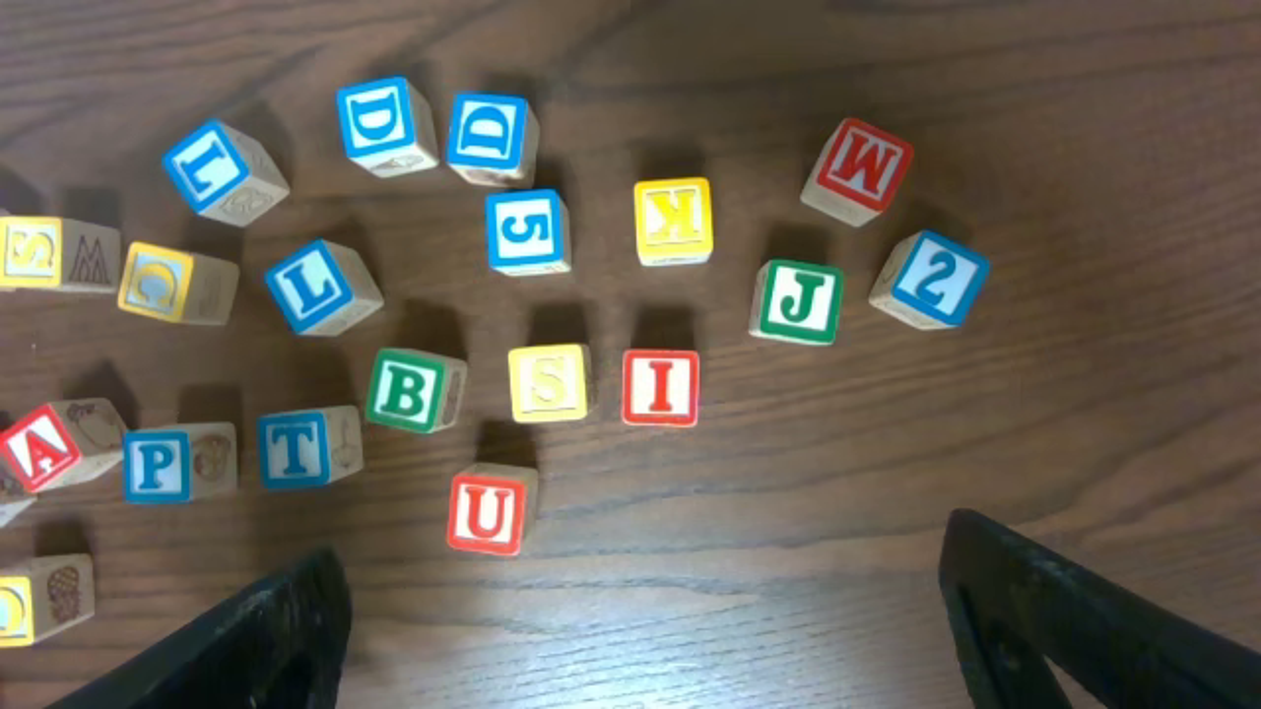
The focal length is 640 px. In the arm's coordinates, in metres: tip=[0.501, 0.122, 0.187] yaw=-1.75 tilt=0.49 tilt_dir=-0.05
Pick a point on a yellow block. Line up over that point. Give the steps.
Yellow block: pixel (544, 367)
Spot straight below the gripper: (654, 456)
Offset right in the image: about -0.044 m
Offset up in the image: about 0.038 m
Image right, in the arm's axes = (cos(yaw), sin(yaw)) = (cos(-1.75), sin(-1.75)) = (-0.178, -0.984)
Image up, in the arm's axes = (-sin(yaw), cos(yaw)) = (0.984, -0.178)
Move = offset right * image right + offset up * image up = -0.044 * (-0.178, -0.984) + 0.038 * (0.984, -0.178) = (0.045, 0.037) m
New position = tip + move = (0.501, 0.122) + (0.045, 0.037) = (0.546, 0.159) m
Distance to move = sqrt(0.045^2 + 0.037^2) = 0.058 m
Lined up already (within 0.02 m)? 0.058 >= 0.02, so no
